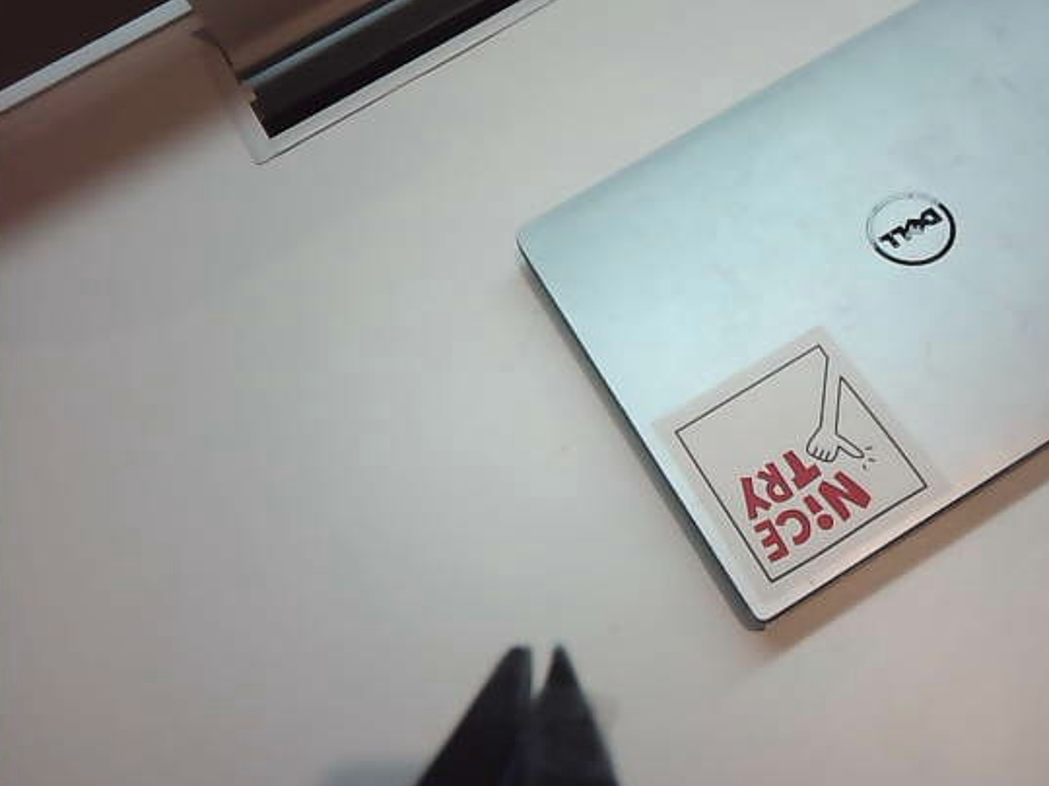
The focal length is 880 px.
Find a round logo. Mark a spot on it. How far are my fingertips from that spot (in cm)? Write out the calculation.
Where the fingertips would meet: pixel (538, 681), depth ≈ 9.5 cm
Round logo: pixel (906, 228), depth ≈ 42.1 cm
Ahead = object depth - fingertip depth = 42.1 - 9.5 = 32.6 cm
Right of the fingertips ≈ 14.4 cm
Down from the fingertips ≈ -8.6 cm
Straight-line distance = √(ahead² + right² + down²) = √(32.6² + 14.4² + (-8.6)²) = 36.7 cm
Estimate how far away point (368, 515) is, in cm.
41.6
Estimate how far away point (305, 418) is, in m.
0.45
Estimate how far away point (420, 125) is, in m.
0.52
